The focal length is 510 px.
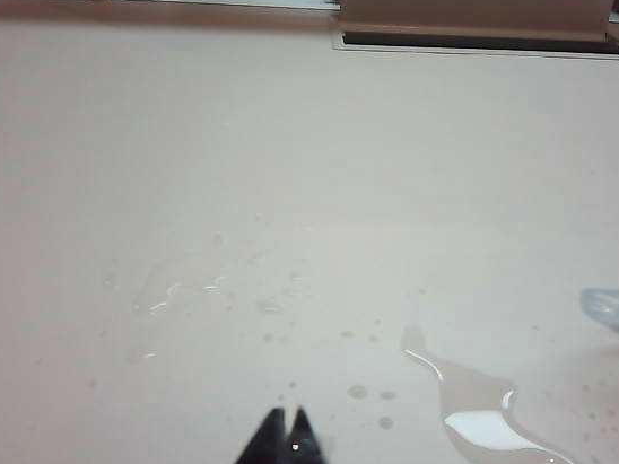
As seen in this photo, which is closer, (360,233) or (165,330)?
(165,330)

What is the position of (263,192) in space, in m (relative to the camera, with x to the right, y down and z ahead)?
(-0.032, -0.028, 0.357)

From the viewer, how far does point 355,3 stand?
0.655 meters

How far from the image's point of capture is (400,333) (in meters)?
0.263

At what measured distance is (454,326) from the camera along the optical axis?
267 mm

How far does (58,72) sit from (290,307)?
369mm

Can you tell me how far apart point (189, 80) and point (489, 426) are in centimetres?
40.8

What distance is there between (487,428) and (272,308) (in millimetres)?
119

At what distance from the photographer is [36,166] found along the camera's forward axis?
37.3cm

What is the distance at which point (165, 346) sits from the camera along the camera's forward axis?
25.4cm

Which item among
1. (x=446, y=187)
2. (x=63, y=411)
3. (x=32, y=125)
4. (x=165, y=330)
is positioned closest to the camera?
(x=63, y=411)

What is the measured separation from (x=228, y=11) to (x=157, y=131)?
33.0 cm

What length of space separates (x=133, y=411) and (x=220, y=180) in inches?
7.15

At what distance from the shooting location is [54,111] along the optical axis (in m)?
0.437

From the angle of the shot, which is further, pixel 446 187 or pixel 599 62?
pixel 599 62

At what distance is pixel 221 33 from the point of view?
609 millimetres

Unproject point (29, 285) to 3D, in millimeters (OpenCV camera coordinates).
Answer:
(-148, 28, 283)

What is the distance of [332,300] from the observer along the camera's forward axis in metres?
0.280

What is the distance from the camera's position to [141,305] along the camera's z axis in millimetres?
274

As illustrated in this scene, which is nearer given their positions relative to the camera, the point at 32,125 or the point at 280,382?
the point at 280,382

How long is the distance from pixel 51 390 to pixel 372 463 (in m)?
0.143

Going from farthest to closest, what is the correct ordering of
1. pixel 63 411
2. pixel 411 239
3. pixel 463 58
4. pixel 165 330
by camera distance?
pixel 463 58
pixel 411 239
pixel 165 330
pixel 63 411

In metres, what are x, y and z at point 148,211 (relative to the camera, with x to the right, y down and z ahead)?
(-0.103, -0.013, 0.337)
